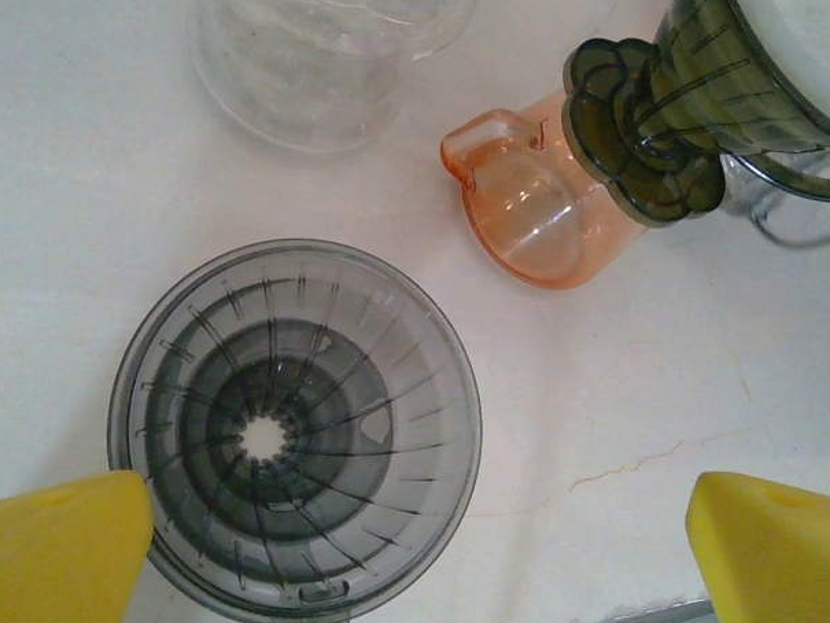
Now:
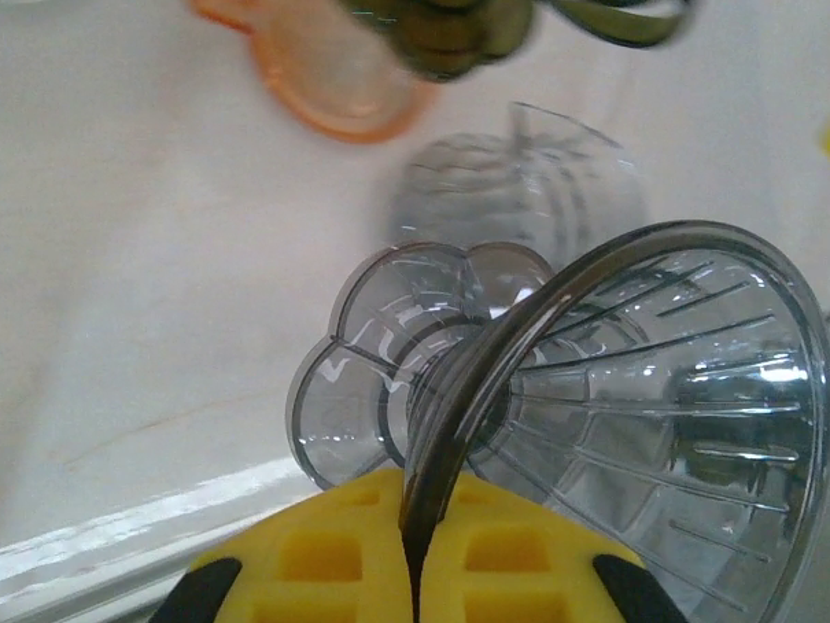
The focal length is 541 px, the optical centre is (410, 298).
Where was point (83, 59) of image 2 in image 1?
[342, 196]
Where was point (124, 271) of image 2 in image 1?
hidden
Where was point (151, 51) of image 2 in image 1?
[390, 197]
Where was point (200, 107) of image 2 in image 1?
[421, 243]
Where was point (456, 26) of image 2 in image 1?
[666, 184]
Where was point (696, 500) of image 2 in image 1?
out of view
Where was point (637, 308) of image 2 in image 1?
out of view
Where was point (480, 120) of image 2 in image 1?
[639, 283]
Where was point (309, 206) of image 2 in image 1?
[499, 337]
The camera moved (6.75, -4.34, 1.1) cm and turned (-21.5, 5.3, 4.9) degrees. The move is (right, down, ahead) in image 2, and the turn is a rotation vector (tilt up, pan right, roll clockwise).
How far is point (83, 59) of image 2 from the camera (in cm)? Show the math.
In image 1: (342, 196)
Lens distortion: small
With the camera's turn undone = (342, 196) rotated by (21.5, -5.3, -4.9) degrees = (255, -36)
Shift in x = 255 - 83 = 172 px
Pixels from centre = 255 - 410 = -155 px
Depth = (focal length · move right - pixels from centre · move ahead) / shift = (541 · 6.75 - (-155) · 1.1) / 172 = (3651.75 - (-170.5)) / 172 = 3822.25 / 172 = 22.2 cm
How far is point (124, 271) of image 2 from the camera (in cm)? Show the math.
In image 1: hidden, so can't triangulate
Depth by eye ≈ 22.3 cm
